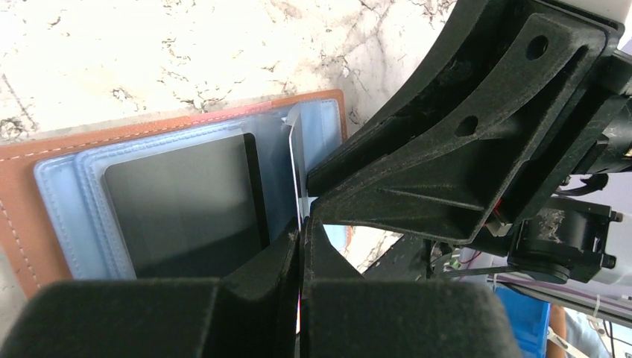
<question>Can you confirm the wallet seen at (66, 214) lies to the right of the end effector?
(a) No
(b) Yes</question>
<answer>(a)</answer>
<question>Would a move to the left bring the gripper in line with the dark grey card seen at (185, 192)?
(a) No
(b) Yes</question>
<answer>(b)</answer>
